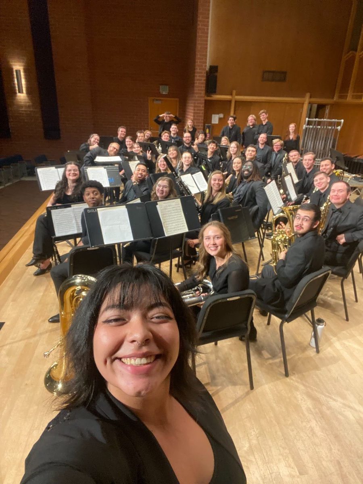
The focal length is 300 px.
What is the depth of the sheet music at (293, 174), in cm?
514.1
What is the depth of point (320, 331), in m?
2.824
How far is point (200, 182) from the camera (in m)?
4.789
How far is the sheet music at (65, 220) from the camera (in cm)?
321.5
